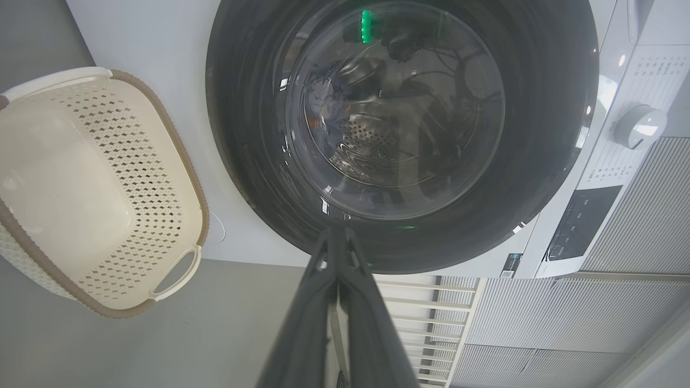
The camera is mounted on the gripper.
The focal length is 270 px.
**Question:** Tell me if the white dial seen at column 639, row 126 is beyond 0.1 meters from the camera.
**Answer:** yes

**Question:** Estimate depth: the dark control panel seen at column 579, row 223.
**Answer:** 0.405 meters

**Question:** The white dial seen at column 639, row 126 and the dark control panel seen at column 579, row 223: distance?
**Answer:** 0.165 meters

